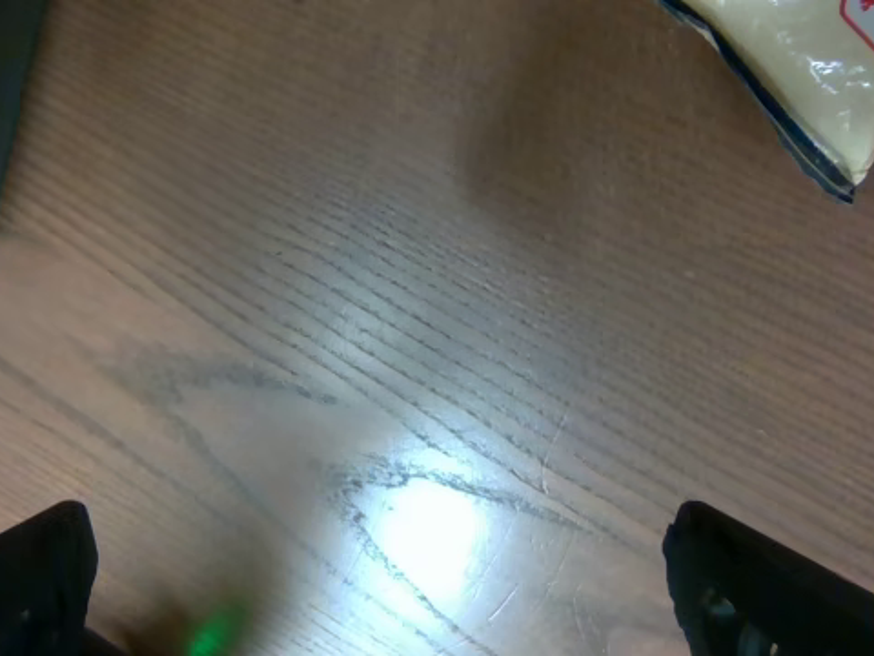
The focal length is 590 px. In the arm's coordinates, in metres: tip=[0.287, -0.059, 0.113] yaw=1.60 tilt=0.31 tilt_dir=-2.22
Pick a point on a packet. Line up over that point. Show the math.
Packet: at (840, 62)
Going straight down, the gripper lands at: (455, 334)
Gap right in the picture ≈ 0.087 m
Gap up in the picture ≈ 0.082 m
Picture right, in the arm's axes = (cos(yaw), sin(yaw)) = (cos(1.60), sin(1.60)) = (-0.029, 1.000)
Picture up, in the arm's axes = (-sin(yaw), cos(yaw)) = (-1.000, -0.029)
Move = gap right × picture right + gap up × picture up = 0.087 × (-0.029, 1.000) + 0.082 × (-1.000, -0.029) = (-0.085, 0.085) m
Goal = tip + move = (0.287, -0.059) + (-0.085, 0.085) = (0.202, 0.026) m
Length of the move = √((-0.085)² + 0.085²) = 0.120 m
Lined up already (within 0.02 m)? 0.120 ≥ 0.02, so no
